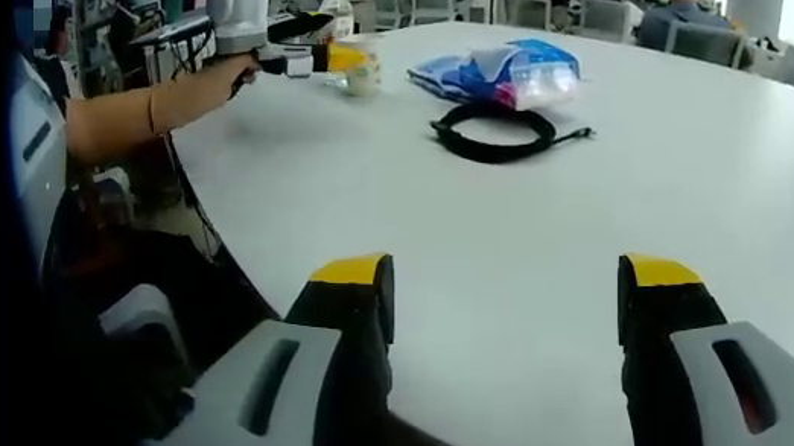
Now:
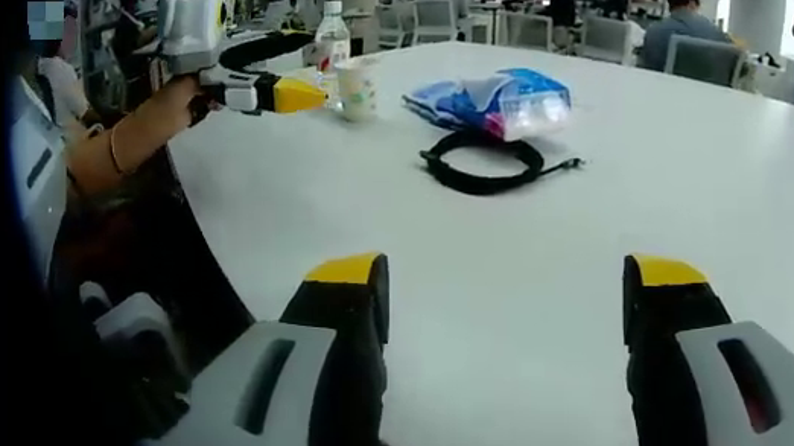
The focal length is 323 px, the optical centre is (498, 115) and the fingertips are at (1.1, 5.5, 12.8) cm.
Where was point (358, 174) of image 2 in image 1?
[365, 146]
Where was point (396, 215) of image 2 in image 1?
[406, 186]
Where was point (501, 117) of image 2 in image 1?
[512, 87]
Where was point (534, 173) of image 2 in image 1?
[546, 142]
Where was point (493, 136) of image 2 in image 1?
[504, 106]
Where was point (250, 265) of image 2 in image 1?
[258, 247]
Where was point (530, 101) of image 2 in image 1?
[540, 70]
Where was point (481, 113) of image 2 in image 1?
[490, 83]
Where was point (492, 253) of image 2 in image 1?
[507, 221]
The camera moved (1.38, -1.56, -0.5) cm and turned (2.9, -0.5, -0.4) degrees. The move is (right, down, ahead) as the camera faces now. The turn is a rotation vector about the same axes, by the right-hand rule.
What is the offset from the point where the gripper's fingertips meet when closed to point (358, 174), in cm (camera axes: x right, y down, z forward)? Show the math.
In image 1: (365, 146)
Lens distortion: too large to triangulate
Depth ~ 31.8 cm
Right of the camera ~ -15.0 cm
Down from the camera ~ 6.3 cm
Offset = (right, down, depth) - fingertips = (-15.0, 6.3, 31.8) - (1.1, 5.5, 12.8) = (-16.1, 0.8, 19.0) cm
Between the fingers? no
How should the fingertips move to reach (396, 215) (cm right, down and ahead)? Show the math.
In image 1: (406, 186)
Lens distortion: too large to triangulate
Depth ~ 26.3 cm
Right of the camera ~ -8.9 cm
Down from the camera ~ 8.7 cm
Offset = (right, down, depth) - fingertips = (-8.9, 8.7, 26.3) - (1.1, 5.5, 12.8) = (-10.0, 3.2, 13.5) cm
Between the fingers? no
